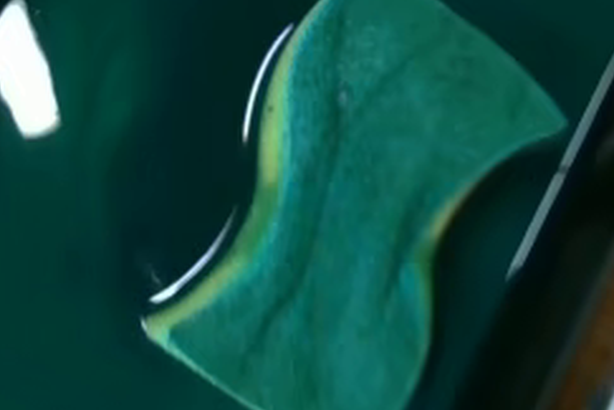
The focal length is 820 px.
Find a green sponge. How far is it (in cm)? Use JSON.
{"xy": [403, 102], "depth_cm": 20.4}
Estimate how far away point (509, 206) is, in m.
0.238
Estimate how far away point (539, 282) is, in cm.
24.0
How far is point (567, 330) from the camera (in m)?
0.220
